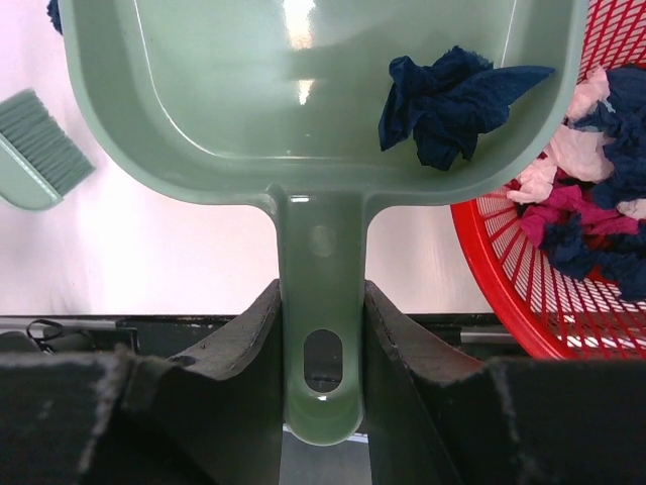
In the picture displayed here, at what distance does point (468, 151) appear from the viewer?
0.129 meters

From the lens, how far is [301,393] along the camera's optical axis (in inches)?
4.89

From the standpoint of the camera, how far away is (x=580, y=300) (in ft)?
0.877

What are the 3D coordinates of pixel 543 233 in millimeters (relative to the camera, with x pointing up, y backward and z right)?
(9, -320, 176)

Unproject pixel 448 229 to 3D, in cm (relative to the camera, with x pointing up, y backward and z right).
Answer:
(1.5, -39.2, 12.0)

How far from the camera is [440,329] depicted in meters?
0.404

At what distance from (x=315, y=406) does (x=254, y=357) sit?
0.050m

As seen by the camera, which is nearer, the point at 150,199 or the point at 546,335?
the point at 546,335

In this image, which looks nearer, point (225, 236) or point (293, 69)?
point (293, 69)

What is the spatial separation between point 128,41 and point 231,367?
0.375ft

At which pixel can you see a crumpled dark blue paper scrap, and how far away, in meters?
(449, 96), 0.128 meters

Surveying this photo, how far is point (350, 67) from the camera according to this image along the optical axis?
133 mm

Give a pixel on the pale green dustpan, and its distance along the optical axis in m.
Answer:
(303, 91), 0.136 m

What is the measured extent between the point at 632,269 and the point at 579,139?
0.102 meters

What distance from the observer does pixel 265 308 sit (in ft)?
0.368

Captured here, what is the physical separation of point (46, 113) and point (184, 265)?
24.9cm

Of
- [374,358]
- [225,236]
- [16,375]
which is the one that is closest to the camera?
[16,375]

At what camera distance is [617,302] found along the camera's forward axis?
0.917ft

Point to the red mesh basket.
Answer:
(565, 293)

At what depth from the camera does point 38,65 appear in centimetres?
59.0
